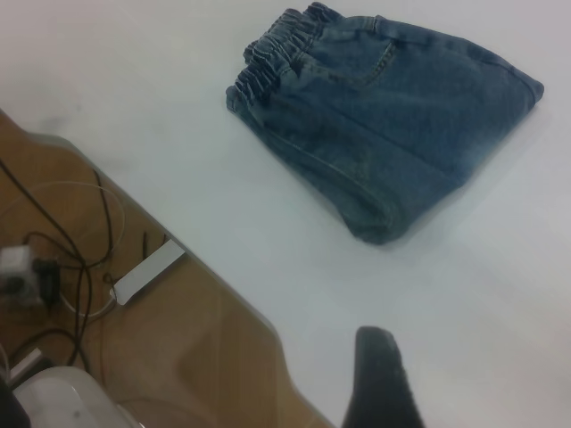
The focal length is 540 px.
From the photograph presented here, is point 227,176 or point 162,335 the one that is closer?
point 227,176

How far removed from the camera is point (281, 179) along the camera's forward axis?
53.6cm

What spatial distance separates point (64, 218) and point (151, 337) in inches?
19.41

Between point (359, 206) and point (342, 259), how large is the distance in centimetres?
5.1

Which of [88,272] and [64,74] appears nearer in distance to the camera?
[64,74]

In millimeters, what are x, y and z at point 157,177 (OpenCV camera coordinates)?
(-125, -42, 548)

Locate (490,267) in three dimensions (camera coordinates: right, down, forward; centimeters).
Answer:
(18.0, 4.2, 47.2)

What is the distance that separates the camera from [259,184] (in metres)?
0.535

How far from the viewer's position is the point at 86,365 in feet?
4.617

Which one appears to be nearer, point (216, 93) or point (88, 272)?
point (216, 93)

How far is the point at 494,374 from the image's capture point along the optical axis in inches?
16.68

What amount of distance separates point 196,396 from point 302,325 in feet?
3.230

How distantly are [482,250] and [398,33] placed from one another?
0.793ft

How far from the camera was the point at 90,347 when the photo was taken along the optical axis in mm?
1432

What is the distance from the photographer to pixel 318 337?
449 mm

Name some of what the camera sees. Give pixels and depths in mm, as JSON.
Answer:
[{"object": "pants", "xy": [393, 126], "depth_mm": 500}, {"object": "white power strip", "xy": [147, 272], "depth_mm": 1516}]

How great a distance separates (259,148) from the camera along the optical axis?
1.835 ft

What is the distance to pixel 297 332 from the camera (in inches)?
17.81
